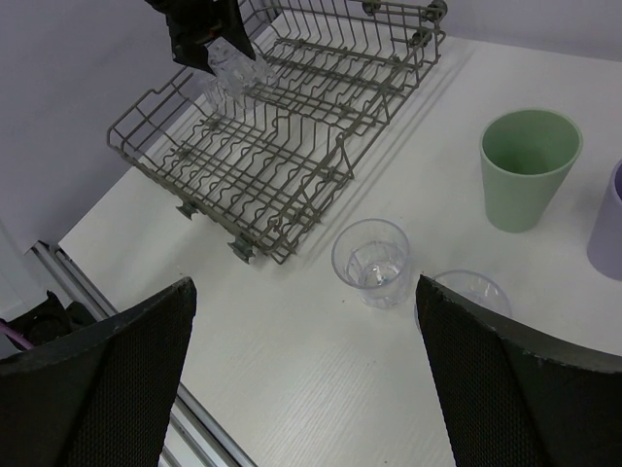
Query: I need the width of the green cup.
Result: 84 millimeters
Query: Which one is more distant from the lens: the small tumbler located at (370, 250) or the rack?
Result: the rack
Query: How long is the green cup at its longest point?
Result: 130 millimeters
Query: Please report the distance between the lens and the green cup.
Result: 405 millimeters
